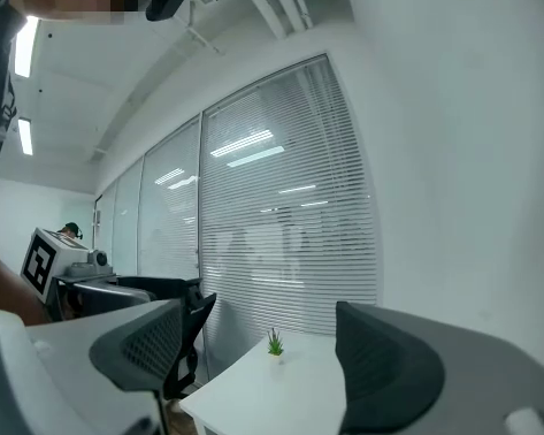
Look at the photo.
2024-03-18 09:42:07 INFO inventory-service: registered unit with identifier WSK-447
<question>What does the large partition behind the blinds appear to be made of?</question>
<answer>Glass panels</answer>
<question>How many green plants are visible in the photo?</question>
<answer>There is one green plant visible.</answer>
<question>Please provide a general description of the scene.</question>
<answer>The photo shows an indoor room with white walls, light-coloured tabletops and dark chairs. A long partition with horizontal blinds runs along one side, reflecting the ceiling lights. A cube bearing a black-and-white square marker stands on the left, near a person in a dark cap.</answer>
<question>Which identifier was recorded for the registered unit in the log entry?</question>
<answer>WSK-447</answer>
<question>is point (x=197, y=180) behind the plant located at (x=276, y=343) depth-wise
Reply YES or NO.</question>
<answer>YES.</answer>
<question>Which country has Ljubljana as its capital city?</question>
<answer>Ljubljana is the capital city of Slovenia.</answer>
